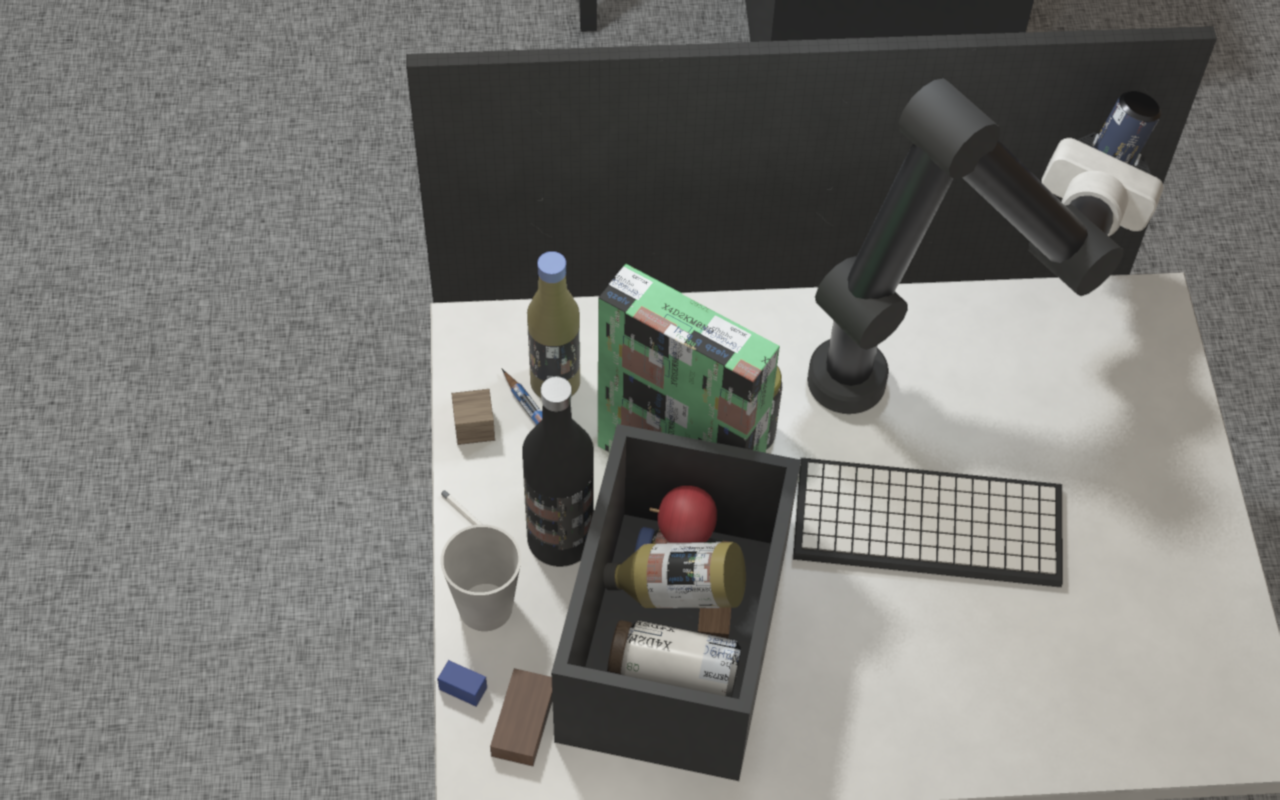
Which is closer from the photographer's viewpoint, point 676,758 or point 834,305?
point 676,758

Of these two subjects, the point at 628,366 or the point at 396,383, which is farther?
the point at 396,383

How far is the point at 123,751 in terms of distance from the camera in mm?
2870

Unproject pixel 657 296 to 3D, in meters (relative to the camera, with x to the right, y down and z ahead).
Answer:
(0.018, -0.108, 2.093)

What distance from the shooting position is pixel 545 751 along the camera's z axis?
6.970 ft

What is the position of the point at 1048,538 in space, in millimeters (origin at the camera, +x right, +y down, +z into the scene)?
(459, 156, 2259)

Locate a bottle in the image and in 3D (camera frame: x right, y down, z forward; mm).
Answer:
(558, 480), at (-85, 84, 2091)

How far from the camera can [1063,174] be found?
2.349 m

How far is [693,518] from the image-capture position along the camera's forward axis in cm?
214.4

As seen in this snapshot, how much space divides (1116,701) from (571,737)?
23.23 inches

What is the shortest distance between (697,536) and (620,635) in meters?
0.135

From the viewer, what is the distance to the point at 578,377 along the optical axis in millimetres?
2358

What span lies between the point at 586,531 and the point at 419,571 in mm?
882

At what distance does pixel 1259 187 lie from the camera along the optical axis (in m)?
3.483

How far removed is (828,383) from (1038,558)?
1.034 feet

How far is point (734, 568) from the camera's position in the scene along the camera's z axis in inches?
83.45

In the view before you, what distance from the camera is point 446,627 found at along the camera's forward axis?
7.226 ft

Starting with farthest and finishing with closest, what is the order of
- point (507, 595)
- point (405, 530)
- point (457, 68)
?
point (405, 530) → point (457, 68) → point (507, 595)
